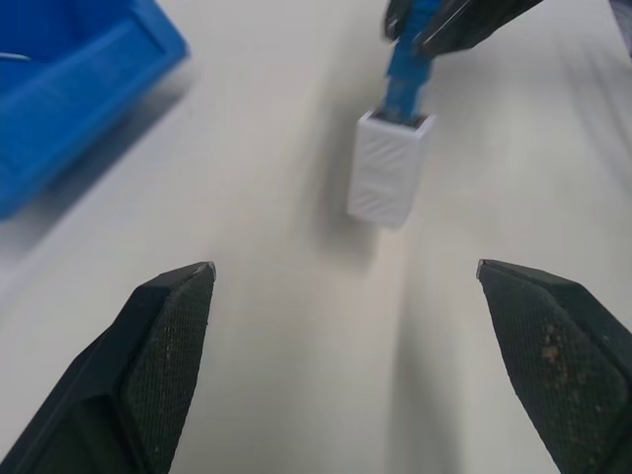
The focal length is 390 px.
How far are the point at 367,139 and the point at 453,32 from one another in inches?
1.47

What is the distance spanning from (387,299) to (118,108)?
0.433 feet

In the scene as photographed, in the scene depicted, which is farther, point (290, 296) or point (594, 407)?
point (290, 296)

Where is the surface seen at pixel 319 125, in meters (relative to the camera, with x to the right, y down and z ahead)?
(0.002, -0.057, 0.198)

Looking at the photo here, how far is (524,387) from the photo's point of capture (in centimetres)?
7.8

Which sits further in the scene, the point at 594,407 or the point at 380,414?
the point at 380,414

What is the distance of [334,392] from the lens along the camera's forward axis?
0.398 ft

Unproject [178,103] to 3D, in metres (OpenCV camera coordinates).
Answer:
(-0.072, -0.071, 0.201)

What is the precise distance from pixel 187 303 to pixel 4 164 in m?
0.094

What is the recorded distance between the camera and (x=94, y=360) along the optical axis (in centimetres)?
6.1

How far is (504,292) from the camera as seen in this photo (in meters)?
0.088

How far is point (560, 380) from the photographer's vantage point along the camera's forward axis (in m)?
0.068

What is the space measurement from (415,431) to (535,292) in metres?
0.063

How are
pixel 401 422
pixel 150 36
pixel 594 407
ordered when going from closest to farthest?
pixel 594 407, pixel 401 422, pixel 150 36

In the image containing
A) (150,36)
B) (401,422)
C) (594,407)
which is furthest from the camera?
(150,36)

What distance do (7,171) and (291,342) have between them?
0.354 ft

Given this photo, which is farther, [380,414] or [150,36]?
[150,36]

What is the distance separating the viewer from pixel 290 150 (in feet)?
0.613

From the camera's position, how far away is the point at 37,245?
0.479 feet

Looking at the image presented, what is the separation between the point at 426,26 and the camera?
10.6cm

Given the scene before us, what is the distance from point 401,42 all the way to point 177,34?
0.384ft

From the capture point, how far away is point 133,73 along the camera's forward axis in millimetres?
162

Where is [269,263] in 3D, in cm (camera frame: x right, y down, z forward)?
(-1.8, 0.9, 14.9)
